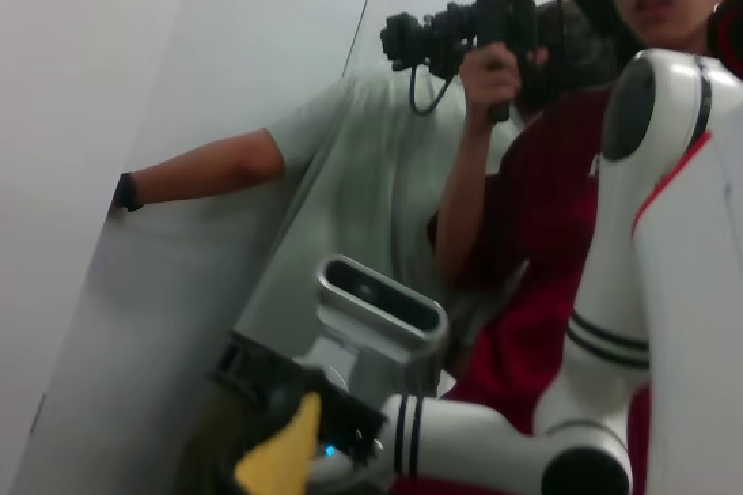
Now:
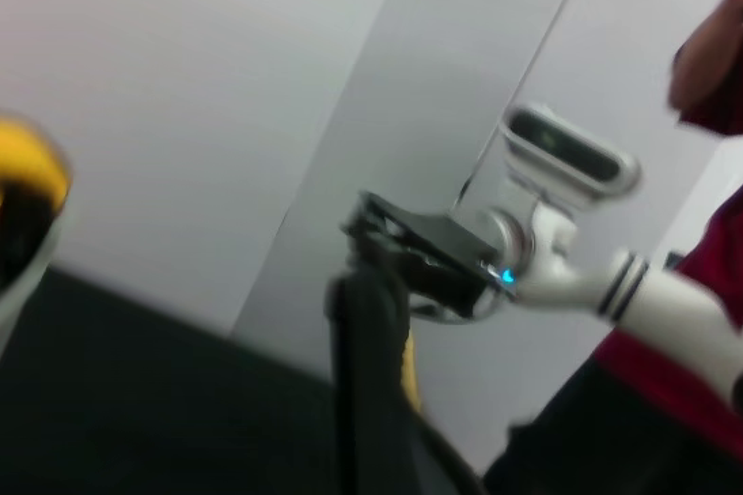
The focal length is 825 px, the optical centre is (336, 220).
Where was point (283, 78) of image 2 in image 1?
[29, 241]
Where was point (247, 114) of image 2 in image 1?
out of view
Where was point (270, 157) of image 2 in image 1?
[24, 330]
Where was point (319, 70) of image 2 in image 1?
[71, 228]
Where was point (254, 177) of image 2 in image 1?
[7, 356]
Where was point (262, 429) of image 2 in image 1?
out of view
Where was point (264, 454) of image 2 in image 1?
out of view
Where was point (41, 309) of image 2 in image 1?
out of view
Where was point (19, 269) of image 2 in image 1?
out of view
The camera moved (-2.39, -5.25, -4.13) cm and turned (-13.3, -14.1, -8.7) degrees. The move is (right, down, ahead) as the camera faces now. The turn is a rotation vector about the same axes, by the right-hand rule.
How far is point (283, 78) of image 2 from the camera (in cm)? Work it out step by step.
In image 1: (29, 241)
Lens distortion: small
With the camera's turn undone = (29, 241) rotated by (13.3, 14.1, 8.7) degrees = (255, 21)
Parallax in y = 21 - 78 = -57 px
Pixels from centre = 21 - 220 = -199 px
Depth = (focal length · move down - pixels from centre · move ahead) / parallax = (825 · (-5.25) - (-199) · (-4.13)) / (-57) = (-4331.25 - 821.87) / (-57) = -5153.12 / (-57) = 90.4 cm
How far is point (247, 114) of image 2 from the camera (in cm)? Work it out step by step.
In image 1: out of view, so can't triangulate
Depth by eye ≈ 90.6 cm
